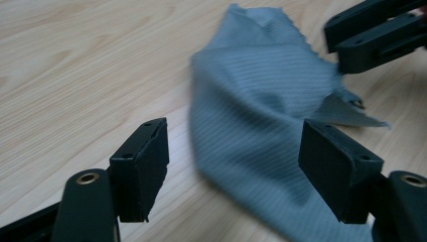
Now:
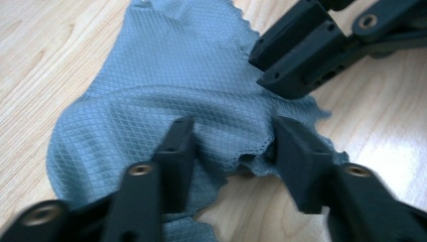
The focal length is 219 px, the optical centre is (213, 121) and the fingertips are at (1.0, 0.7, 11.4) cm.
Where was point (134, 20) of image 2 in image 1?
[234, 18]
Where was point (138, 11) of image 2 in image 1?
[237, 14]
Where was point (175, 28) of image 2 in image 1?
[262, 32]
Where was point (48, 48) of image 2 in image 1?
[152, 17]
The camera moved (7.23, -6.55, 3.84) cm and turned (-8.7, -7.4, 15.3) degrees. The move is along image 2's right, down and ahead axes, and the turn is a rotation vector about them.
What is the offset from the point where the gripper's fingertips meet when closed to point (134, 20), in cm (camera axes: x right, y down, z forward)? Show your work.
Match in image 1: (234, 18)
Lens distortion: small
Corrected for the turn = (234, 18) rotated by (8.7, 7.4, -15.3) degrees = (230, -34)
Parallax in x = 230 - 134 = 96 px
Pixels from centre = 230 - 213 = 17 px
Depth = (focal length * move right - pixels from centre * move ahead) / parallax = (219 * 7.23 - 17 * 3.84) / 96 = (1583.37 - 65.28) / 96 = 1518.09 / 96 = 15.8 cm
Right of the camera = (x - centre x) * depth / focal length = (134 - 213) * 15.8 / 219 = -5.7 cm
Down from the camera = (y - centre y) * depth / focal length = (20 - 121) * 15.8 / 219 = -7.3 cm
From the fingertips = (right, down, depth) - fingertips = (-5.7, -7.3, 15.8) - (1.0, 0.7, 11.4) = (-6.7, -8.0, 4.4) cm
Would closing now pinch that exact spot? no
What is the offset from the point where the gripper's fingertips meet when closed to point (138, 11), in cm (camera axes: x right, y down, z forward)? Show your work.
Match in image 1: (237, 14)
Lens distortion: small
Corrected for the turn = (237, 14) rotated by (8.7, 7.4, -15.3) degrees = (232, -40)
Parallax in x = 232 - 138 = 94 px
Pixels from centre = 232 - 213 = 19 px
Depth = (focal length * move right - pixels from centre * move ahead) / parallax = (219 * 7.23 - 19 * 3.84) / 94 = (1583.37 - 72.96) / 94 = 1510.41 / 94 = 16.1 cm
Right of the camera = (x - centre x) * depth / focal length = (138 - 213) * 16.1 / 219 = -5.5 cm
Down from the camera = (y - centre y) * depth / focal length = (11 - 121) * 16.1 / 219 = -8.1 cm
From the fingertips = (right, down, depth) - fingertips = (-5.5, -8.1, 16.1) - (1.0, 0.7, 11.4) = (-6.5, -8.8, 4.7) cm
Would closing now pinch that exact spot? no
